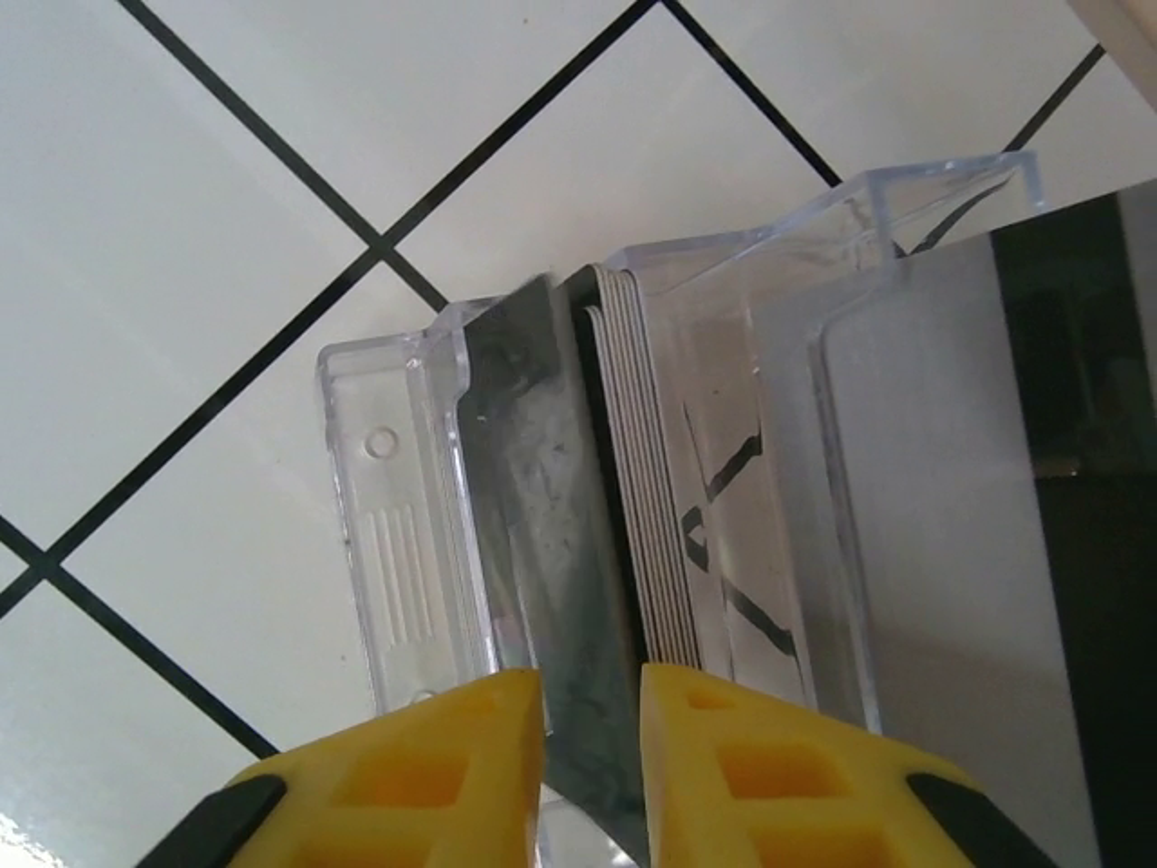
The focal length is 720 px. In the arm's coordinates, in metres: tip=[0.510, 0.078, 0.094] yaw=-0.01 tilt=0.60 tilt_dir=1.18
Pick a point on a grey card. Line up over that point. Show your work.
Grey card: pixel (543, 543)
Spot straight below the gripper: (581, 691)
Offset right in the picture: about -0.003 m
Offset up in the picture: about 0.020 m
Picture right, in the arm's axes = (cos(yaw), sin(yaw)) = (cos(-0.01), sin(-0.01)) = (1.000, -0.010)
Picture up, in the arm's axes = (-sin(yaw), cos(yaw)) = (0.010, 1.000)
Move = offset right * picture right + offset up * picture up = -0.003 * (1.000, -0.010) + 0.020 * (0.010, 1.000) = (-0.003, 0.020) m
Goal = tip + move = (0.510, 0.078) + (-0.003, 0.020) = (0.507, 0.098) m
Distance to move = sqrt((-0.003)^2 + 0.020^2) = 0.02022 m
Lined up to begin with (within 0.02 m)? 0.02022 >= 0.02, so no
